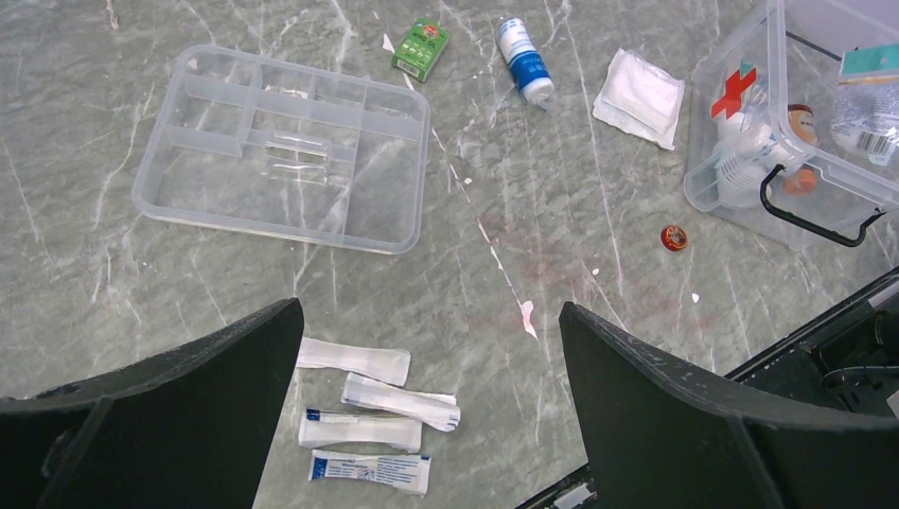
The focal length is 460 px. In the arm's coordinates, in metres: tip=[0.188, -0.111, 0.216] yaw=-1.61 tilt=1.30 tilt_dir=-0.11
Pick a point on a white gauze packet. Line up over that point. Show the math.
White gauze packet: at (329, 428)
Spot straight below the gripper: (368, 385)
Gap right in the image ~ -0.024 m
Gap up in the image ~ -0.030 m
Image right, in the arm's axes = (cos(yaw), sin(yaw)) = (cos(-1.61), sin(-1.61)) = (-0.039, -0.999)
Image up, in the arm's axes = (-sin(yaw), cos(yaw)) = (0.999, -0.039)
Move = gap right * image right + gap up * image up = -0.024 * (-0.039, -0.999) + (-0.030) * (0.999, -0.039) = (-0.029, 0.025) m
Target = tip + move = (0.188, -0.111) + (-0.029, 0.025) = (0.159, -0.086) m
Distance to move = sqrt((-0.029)**2 + 0.025**2) = 0.038 m
Lined up to begin with (within 0.02 m)? 0.038 >= 0.02, so no
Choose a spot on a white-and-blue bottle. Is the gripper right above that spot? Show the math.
White-and-blue bottle: at (534, 85)
Spot straight below the gripper: (368, 385)
Gap right in the image ~ 0.134 m
Gap up in the image ~ 0.286 m
Image right, in the arm's axes = (cos(yaw), sin(yaw)) = (cos(-1.61), sin(-1.61)) = (-0.039, -0.999)
Image up, in the arm's axes = (-sin(yaw), cos(yaw)) = (0.999, -0.039)
Move = gap right * image right + gap up * image up = 0.134 * (-0.039, -0.999) + 0.286 * (0.999, -0.039) = (0.280, -0.145) m
Target = tip + move = (0.188, -0.111) + (0.280, -0.145) = (0.468, -0.256) m
Distance to move = sqrt(0.280**2 + (-0.145)**2) = 0.315 m
Lined up (within 0.02 m)? 0.315 >= 0.02, so no
